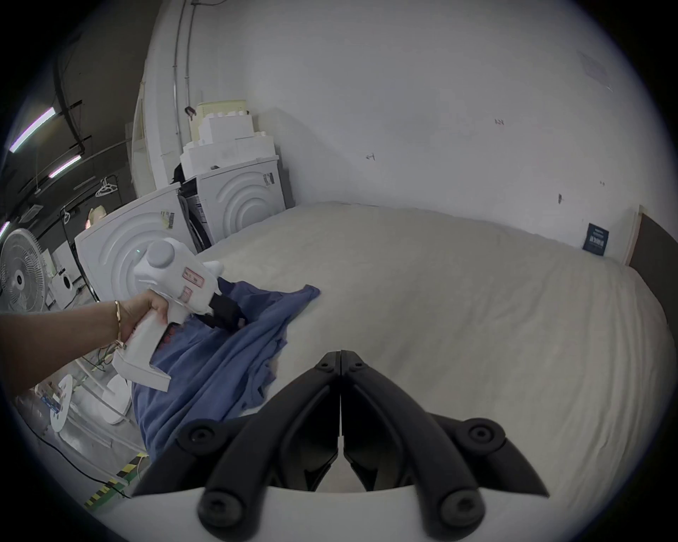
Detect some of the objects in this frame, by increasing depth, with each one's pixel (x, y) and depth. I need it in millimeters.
blue cloth: [215, 374], 226 mm
white foam block: [220, 128], 780 mm
white washing machine: [227, 200], 917 mm

